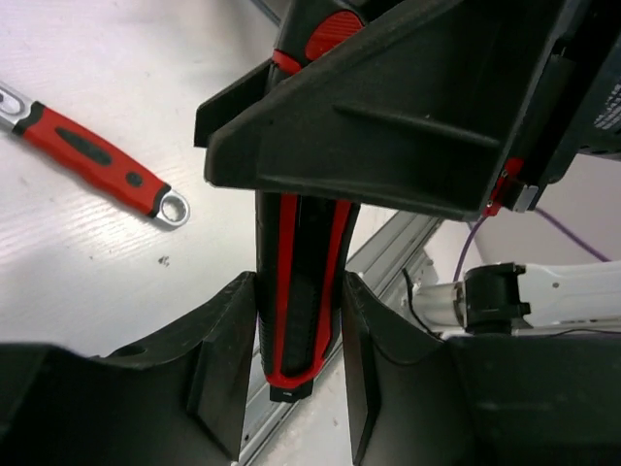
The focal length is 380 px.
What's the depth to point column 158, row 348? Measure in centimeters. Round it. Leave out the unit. 8
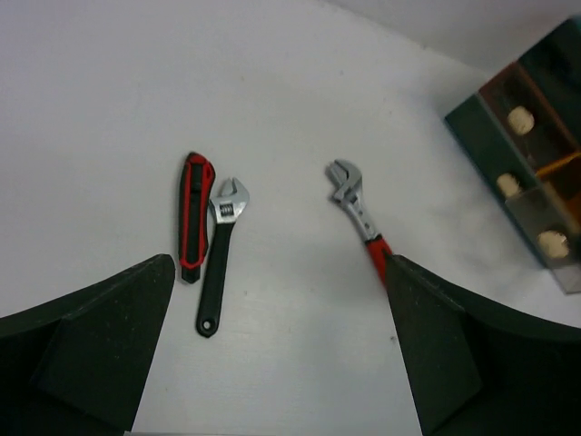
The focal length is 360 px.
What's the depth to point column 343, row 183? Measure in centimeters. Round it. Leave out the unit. 50
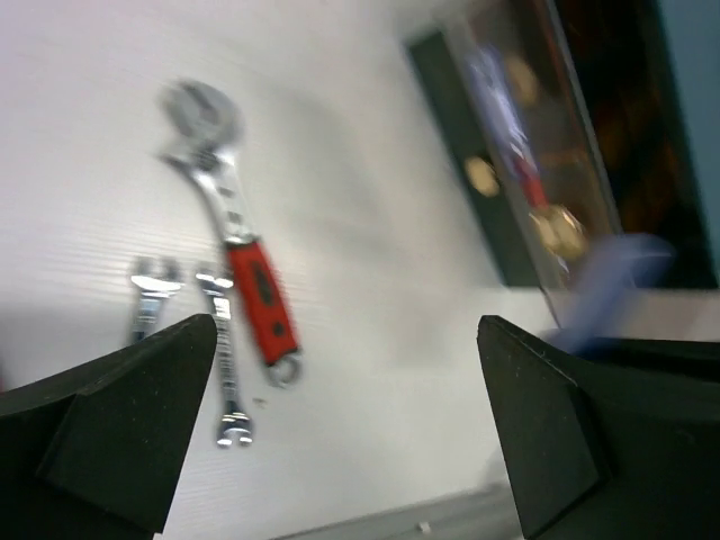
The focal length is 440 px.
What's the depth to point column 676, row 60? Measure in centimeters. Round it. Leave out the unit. 35
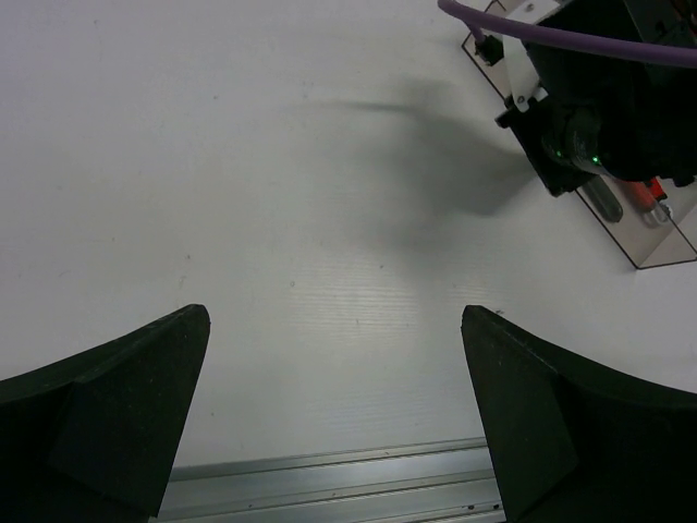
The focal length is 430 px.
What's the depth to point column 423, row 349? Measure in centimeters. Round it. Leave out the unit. 40
